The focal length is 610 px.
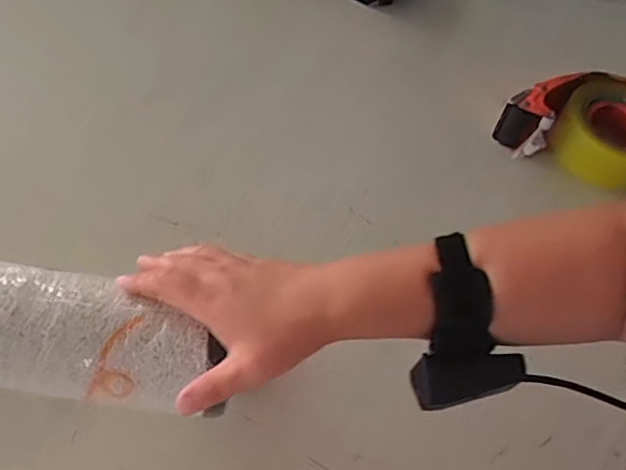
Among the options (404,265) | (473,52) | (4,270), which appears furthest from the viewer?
(473,52)

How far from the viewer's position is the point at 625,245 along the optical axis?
1.254ft

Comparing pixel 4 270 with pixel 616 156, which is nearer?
pixel 4 270

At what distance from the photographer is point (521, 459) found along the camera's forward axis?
1.686ft

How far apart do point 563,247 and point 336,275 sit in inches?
5.60

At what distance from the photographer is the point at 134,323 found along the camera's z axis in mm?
432

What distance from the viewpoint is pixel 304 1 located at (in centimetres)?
80.1

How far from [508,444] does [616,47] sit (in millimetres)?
619

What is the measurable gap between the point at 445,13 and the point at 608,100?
9.81 inches

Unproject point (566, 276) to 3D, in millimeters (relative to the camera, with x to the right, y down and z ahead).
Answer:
(157, 26, 390)

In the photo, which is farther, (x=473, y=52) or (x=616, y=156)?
(x=473, y=52)

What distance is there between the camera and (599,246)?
0.385 m

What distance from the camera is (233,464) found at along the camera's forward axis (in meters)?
0.481

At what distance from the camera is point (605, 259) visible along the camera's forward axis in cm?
38.5

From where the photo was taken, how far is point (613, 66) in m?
0.891

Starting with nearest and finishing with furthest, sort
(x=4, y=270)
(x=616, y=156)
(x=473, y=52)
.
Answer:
(x=4, y=270), (x=616, y=156), (x=473, y=52)

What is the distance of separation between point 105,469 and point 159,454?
4.2cm

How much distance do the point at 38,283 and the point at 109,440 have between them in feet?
0.441

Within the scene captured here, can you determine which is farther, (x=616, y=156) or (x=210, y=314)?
(x=616, y=156)

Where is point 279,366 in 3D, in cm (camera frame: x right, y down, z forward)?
(-2.3, 8.6, 40.6)

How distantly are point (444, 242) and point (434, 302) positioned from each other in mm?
51

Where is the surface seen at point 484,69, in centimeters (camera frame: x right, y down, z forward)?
(23.8, -23.1, 85.7)

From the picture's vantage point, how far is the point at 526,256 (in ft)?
1.270
